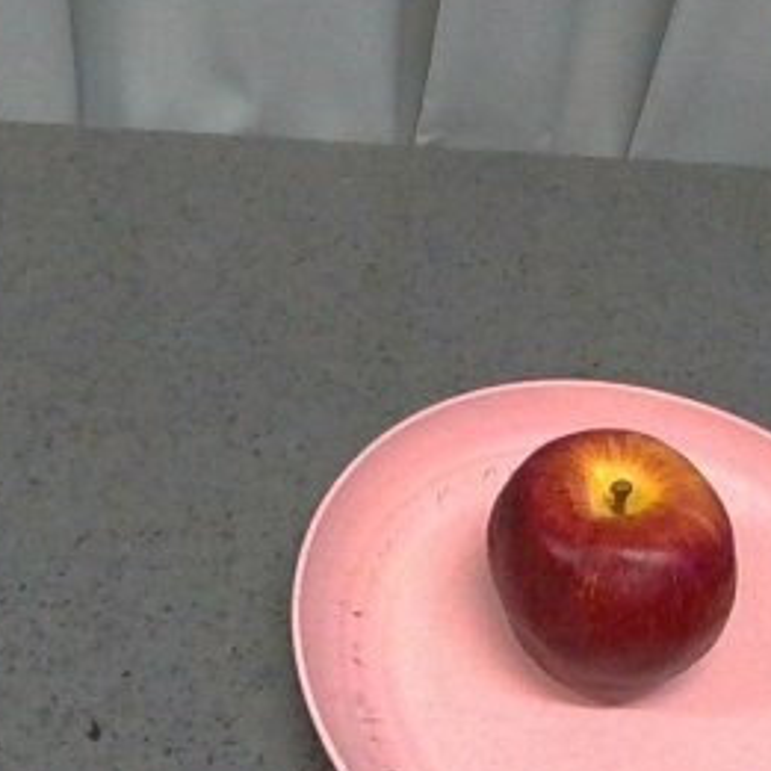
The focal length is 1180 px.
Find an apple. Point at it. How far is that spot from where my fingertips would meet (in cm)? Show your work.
Where the fingertips would meet: pixel (451, 430), depth ≈ 10.2 cm
Apple: pixel (607, 536), depth ≈ 35.8 cm
Ahead = object depth − fingertip depth = 35.8 − 10.2 = 25.6 cm
Right of the fingertips ≈ 7.3 cm
Down from the fingertips ≈ 7.9 cm
Total distance = √(ahead² + right² + down²) = √(25.6² + 7.3² + 7.9²) = 27.8 cm
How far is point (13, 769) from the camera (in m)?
0.363
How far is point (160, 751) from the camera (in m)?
0.371
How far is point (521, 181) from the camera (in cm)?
67.5
